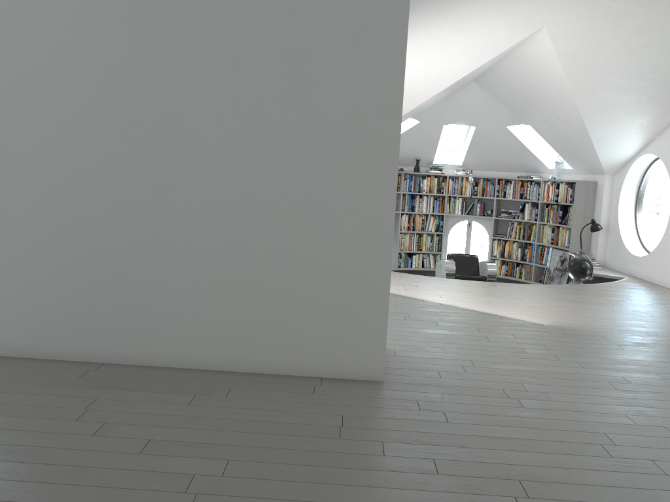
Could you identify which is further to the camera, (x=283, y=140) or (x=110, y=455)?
(x=283, y=140)

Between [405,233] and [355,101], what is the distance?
836 cm

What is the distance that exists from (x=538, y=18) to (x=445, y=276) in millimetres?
4363

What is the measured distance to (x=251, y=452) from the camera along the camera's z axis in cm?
245

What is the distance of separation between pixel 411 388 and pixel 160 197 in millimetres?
1814

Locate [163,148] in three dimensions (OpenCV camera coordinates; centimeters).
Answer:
(-98, -49, 331)

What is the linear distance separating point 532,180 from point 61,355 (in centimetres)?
929

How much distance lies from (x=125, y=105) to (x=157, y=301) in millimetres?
1137

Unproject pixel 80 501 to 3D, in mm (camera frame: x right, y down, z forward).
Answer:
(-890, 935, 2026)

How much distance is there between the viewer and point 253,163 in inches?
130

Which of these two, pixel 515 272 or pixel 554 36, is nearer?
pixel 554 36

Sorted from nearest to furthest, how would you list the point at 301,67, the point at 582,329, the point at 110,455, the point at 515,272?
the point at 110,455
the point at 301,67
the point at 582,329
the point at 515,272

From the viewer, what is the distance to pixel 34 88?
330 centimetres

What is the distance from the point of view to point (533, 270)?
10.6 meters

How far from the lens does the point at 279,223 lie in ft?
10.9

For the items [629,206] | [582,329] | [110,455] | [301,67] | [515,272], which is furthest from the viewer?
[515,272]

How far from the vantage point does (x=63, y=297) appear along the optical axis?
341 cm

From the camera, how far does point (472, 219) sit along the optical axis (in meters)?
11.8

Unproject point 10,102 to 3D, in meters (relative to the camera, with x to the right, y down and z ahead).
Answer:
(-1.85, -0.75, 3.31)

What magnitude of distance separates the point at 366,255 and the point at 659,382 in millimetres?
2081

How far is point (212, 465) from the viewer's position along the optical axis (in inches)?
91.4

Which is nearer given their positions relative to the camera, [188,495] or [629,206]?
[188,495]

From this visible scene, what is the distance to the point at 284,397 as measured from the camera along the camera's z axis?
10.1 ft
